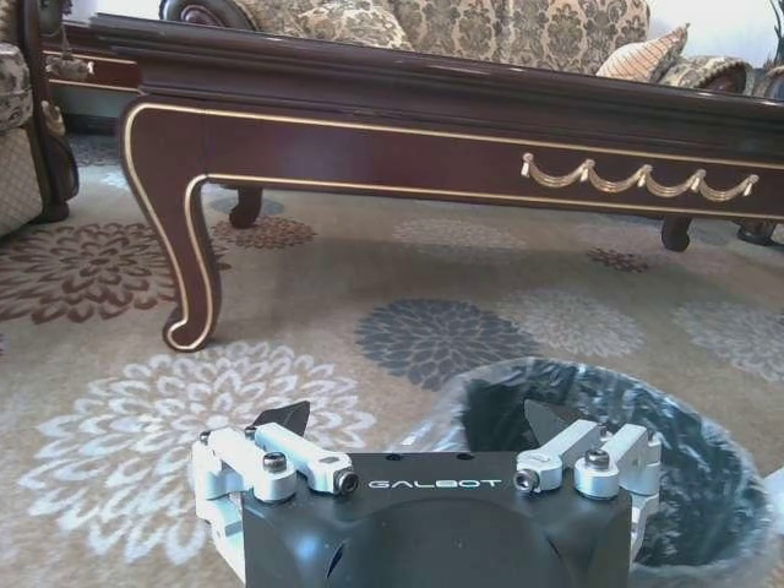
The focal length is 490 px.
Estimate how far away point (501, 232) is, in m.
1.735
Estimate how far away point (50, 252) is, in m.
1.150
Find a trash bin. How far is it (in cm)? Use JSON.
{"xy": [712, 535], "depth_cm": 34.0}
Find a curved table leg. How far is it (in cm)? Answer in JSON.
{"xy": [162, 137], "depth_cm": 69.3}
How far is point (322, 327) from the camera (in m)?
0.980
